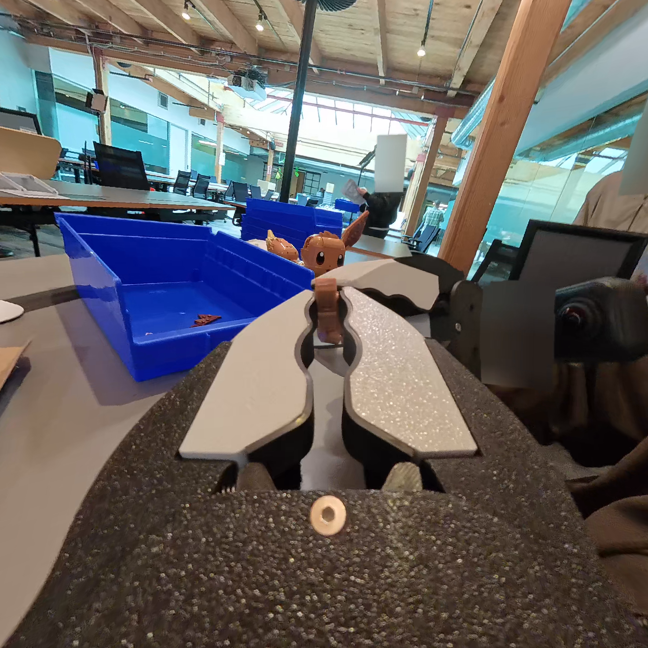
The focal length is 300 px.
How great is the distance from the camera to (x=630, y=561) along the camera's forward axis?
8.21 inches

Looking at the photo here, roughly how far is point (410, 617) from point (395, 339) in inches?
2.58

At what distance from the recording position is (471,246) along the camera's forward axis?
1.63m

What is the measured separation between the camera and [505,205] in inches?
170.69

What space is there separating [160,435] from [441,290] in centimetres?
18.2

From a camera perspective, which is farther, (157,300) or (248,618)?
(157,300)

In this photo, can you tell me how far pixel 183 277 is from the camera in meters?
0.53

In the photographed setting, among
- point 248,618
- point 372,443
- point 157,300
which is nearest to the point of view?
point 248,618

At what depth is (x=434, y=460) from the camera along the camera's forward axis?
0.205 feet

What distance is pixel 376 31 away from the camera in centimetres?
366.7

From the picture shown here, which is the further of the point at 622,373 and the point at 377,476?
the point at 622,373

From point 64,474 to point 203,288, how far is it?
37.5 centimetres

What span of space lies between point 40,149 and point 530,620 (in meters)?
2.22

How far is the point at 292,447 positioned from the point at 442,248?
1.86 meters

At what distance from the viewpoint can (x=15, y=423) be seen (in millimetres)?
218

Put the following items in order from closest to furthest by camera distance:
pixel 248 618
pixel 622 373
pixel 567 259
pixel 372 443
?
pixel 248 618 → pixel 372 443 → pixel 622 373 → pixel 567 259

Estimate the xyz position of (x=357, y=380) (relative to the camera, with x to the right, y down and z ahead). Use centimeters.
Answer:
(0.9, 1.5, 8.1)

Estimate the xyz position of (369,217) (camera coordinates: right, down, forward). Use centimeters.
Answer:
(40.5, -93.2, 254.0)

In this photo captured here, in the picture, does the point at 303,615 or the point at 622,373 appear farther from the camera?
the point at 622,373

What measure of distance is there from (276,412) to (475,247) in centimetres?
183.2

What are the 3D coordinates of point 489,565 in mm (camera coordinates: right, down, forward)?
(25, 36, 45)

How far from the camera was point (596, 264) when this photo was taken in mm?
721

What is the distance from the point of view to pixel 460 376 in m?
0.08
